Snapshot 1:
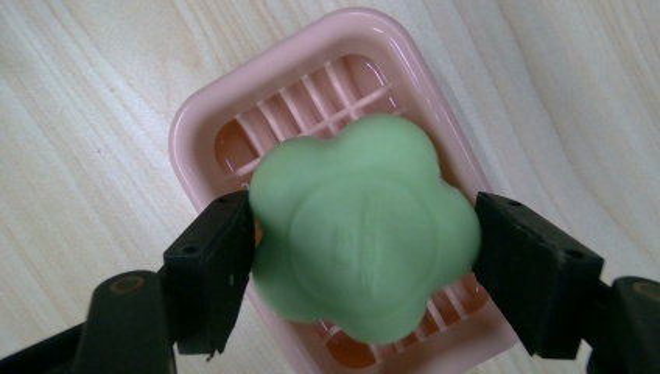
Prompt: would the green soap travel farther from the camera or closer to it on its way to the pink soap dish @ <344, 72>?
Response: Farther.

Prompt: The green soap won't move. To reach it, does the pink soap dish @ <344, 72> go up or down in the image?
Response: Down.

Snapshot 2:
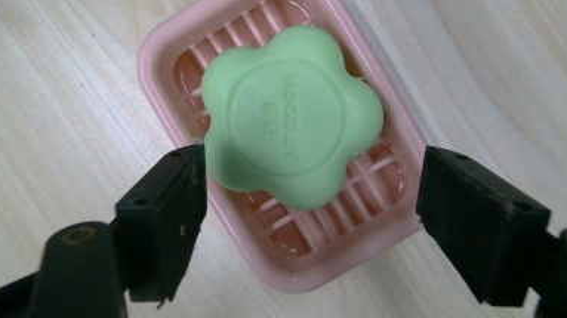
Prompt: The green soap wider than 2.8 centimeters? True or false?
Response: True.

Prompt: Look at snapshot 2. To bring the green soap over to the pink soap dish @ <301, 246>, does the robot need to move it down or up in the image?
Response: Down.

